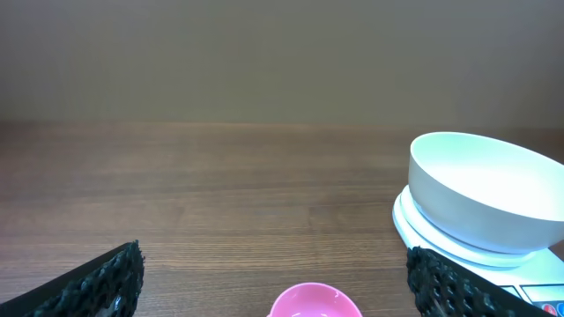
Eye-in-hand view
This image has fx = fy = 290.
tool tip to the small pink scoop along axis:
9.5 cm
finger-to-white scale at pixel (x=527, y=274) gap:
31.2 cm
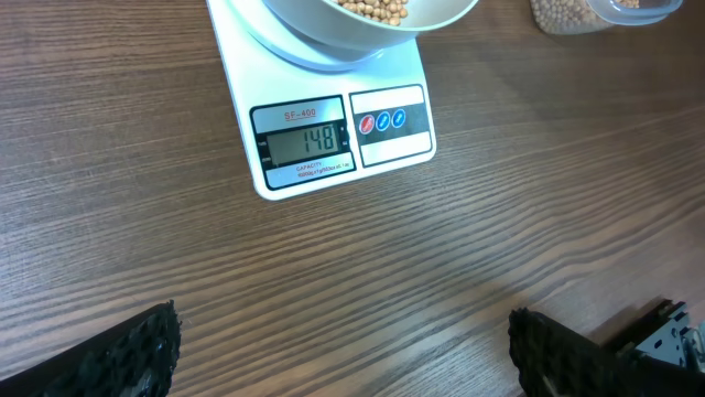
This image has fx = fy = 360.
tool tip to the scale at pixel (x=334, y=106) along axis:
18.5 cm
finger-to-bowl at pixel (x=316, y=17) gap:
15.7 cm
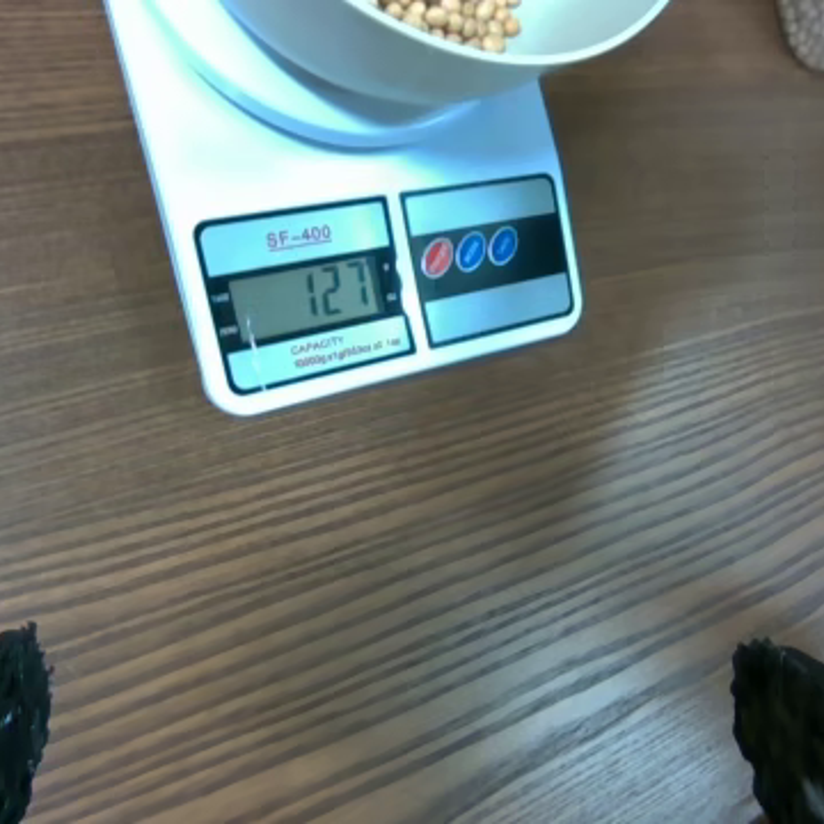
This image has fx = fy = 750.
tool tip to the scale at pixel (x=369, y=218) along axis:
18.6 cm
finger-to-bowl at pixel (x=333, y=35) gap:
15.7 cm
